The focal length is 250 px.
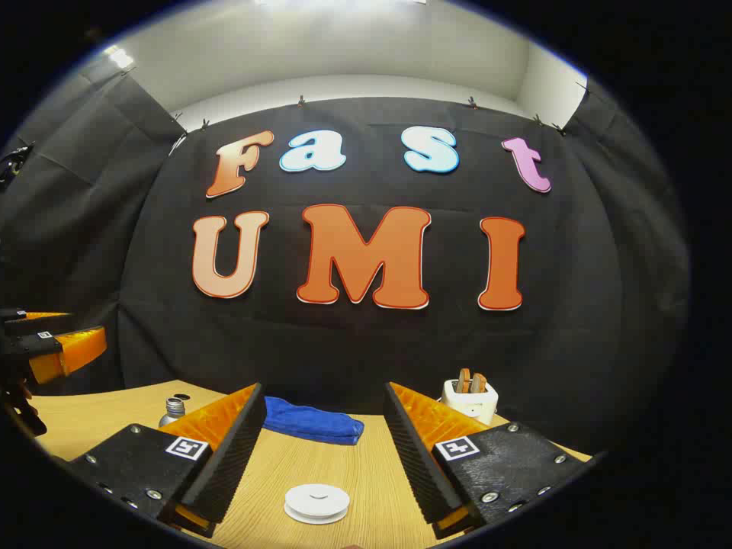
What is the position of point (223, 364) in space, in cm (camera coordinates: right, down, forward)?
(-46.9, 34.7, 66.7)

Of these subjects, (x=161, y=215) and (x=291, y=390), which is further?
(x=161, y=215)

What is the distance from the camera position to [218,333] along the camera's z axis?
26.78 inches

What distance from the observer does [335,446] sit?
44.9 centimetres

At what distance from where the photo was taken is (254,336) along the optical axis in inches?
26.81

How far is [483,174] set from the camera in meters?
0.695

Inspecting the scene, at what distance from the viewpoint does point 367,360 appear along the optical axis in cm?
67.1

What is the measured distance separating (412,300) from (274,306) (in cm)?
40.8

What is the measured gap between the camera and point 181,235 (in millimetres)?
737

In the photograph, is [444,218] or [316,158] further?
[316,158]

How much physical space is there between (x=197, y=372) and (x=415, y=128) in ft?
4.358

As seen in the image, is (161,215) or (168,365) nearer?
(168,365)

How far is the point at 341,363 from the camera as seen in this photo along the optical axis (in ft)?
2.206

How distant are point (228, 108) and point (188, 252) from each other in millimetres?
1156

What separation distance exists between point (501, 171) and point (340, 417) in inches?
40.64

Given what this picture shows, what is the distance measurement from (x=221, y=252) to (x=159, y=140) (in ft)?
3.393

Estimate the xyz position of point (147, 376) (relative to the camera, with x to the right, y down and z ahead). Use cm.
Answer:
(-87.4, 48.4, 61.2)

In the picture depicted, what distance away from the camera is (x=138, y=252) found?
0.721 meters

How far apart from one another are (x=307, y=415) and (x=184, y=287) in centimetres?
65.9

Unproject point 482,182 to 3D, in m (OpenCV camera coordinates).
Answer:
(0.395, -0.337, 0.688)

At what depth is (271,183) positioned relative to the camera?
2.493ft
